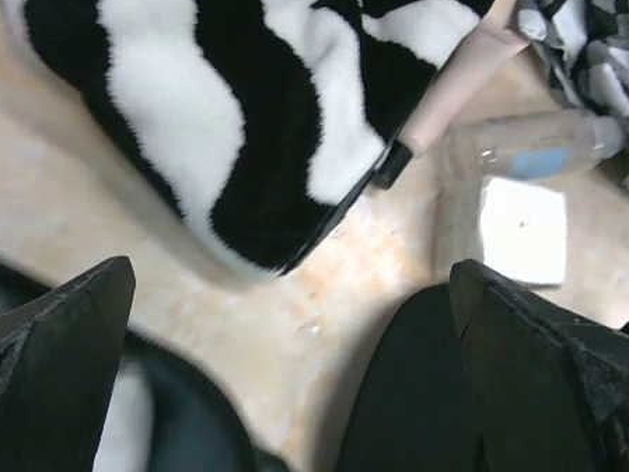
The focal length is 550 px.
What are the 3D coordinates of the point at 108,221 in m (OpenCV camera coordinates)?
(-0.108, -0.007, 0.282)

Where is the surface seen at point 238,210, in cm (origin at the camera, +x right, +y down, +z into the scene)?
(-3.8, -1.3, 27.0)

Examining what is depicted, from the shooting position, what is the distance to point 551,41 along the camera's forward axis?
37.3 cm

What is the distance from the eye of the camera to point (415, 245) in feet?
1.099

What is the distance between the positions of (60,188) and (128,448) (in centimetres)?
14.3

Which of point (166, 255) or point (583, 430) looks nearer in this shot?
point (583, 430)

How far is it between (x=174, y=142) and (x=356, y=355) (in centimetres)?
15.4

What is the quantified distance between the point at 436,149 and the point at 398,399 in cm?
15.6

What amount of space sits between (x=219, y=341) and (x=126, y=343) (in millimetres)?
119

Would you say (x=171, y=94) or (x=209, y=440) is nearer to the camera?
(x=209, y=440)

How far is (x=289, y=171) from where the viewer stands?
0.274 m

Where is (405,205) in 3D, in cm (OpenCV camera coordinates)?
(5.5, -1.9, 33.7)

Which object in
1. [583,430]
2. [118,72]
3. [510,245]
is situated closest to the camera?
[583,430]

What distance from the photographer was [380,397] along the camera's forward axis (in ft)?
0.934

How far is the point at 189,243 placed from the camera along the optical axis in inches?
11.56

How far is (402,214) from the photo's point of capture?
336 millimetres

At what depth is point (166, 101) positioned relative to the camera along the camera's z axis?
26.2 centimetres

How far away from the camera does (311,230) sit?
0.282 metres

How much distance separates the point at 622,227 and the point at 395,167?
179mm

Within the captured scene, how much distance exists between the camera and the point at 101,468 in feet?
0.642

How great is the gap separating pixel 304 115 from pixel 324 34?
0.166 feet

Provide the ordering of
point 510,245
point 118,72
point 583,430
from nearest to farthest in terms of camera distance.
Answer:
point 583,430 → point 118,72 → point 510,245
